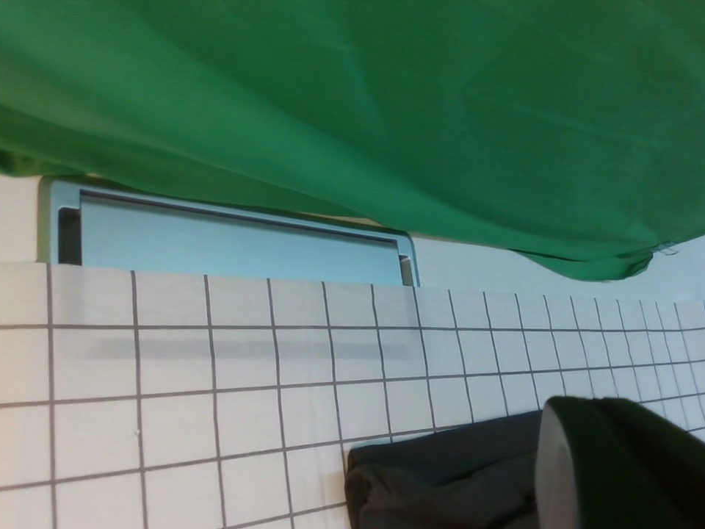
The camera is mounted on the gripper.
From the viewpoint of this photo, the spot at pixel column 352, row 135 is 15.5 inches away.
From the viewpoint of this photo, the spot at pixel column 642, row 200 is 23.0 inches away.
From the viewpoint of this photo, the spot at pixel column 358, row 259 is 20.0 inches away.
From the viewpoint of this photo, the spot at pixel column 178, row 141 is 13.4 inches away.
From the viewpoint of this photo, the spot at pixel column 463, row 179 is 18.9 inches away.
